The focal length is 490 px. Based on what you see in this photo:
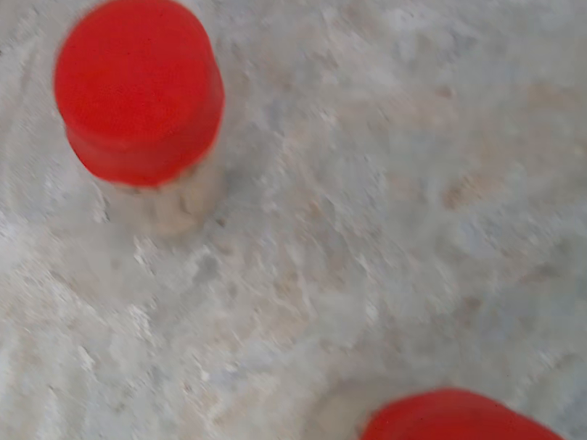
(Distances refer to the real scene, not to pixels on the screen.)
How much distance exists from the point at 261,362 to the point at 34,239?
165 mm

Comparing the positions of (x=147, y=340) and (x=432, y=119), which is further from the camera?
(x=432, y=119)

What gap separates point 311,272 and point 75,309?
14.9 centimetres

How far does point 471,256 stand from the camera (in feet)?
1.06

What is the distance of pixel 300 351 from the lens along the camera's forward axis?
295 mm

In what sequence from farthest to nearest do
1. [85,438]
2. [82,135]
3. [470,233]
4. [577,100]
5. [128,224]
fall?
1. [577,100]
2. [470,233]
3. [128,224]
4. [85,438]
5. [82,135]

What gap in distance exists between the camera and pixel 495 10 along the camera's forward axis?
0.37 meters

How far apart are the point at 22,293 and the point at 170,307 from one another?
0.10 m

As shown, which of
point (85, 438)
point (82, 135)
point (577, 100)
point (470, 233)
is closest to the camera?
point (82, 135)

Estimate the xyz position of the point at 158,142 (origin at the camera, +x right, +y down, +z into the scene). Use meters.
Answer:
(-0.053, -0.028, 0.186)

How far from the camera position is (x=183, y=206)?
26.7 centimetres

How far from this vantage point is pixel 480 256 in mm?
322

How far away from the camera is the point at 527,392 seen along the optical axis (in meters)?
0.30

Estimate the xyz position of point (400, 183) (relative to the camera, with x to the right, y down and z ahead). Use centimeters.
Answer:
(5.9, -1.9, 33.0)

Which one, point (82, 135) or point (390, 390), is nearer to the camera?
point (82, 135)

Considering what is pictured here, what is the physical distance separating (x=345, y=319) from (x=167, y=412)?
11.7cm

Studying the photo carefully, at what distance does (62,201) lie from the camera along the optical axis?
0.30 meters

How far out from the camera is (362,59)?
35.1 cm

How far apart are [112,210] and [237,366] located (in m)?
0.12

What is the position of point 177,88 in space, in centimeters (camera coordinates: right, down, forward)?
(-4.7, -4.8, 19.2)

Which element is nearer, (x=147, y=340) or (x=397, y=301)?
(x=147, y=340)

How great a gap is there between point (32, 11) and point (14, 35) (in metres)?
0.02

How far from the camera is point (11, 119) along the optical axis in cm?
31.4
